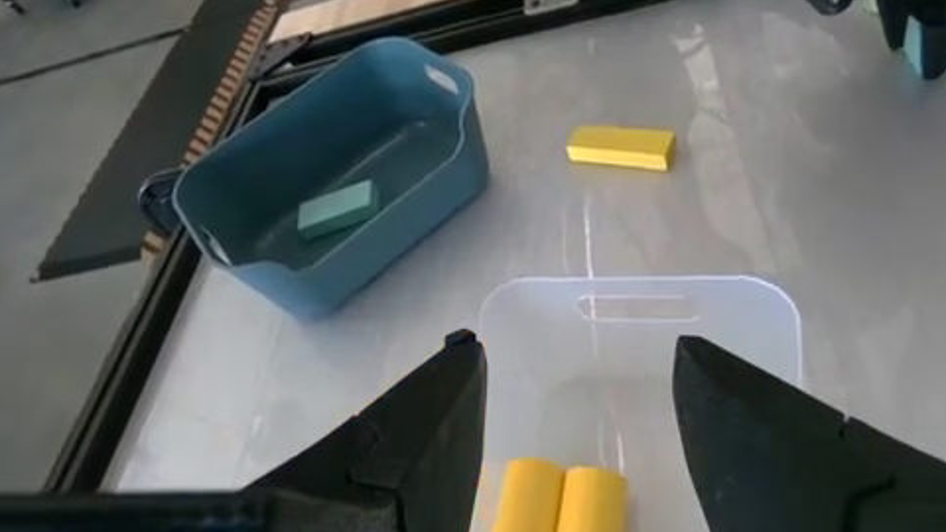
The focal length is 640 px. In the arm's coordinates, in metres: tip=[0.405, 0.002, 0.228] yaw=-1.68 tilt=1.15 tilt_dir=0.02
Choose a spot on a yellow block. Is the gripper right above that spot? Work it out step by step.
Yellow block: at (604, 144)
Where the gripper would land: below the image
Gap right in the image ≈ -0.003 m
Gap up in the image ≈ 0.306 m
Image right, in the arm's axes = (cos(yaw), sin(yaw)) = (cos(-1.68), sin(-1.68)) = (-0.109, -0.994)
Image up, in the arm's axes = (-sin(yaw), cos(yaw)) = (0.994, -0.109)
Move = gap right * image right + gap up * image up = -0.003 * (-0.109, -0.994) + 0.306 * (0.994, -0.109) = (0.304, -0.030) m
Goal = tip + move = (0.405, 0.002) + (0.304, -0.030) = (0.709, -0.028) m
Length of the move = sqrt(0.304^2 + (-0.030)^2) = 0.305 m
Lined up (within 0.02 m)? 0.305 >= 0.02, so no
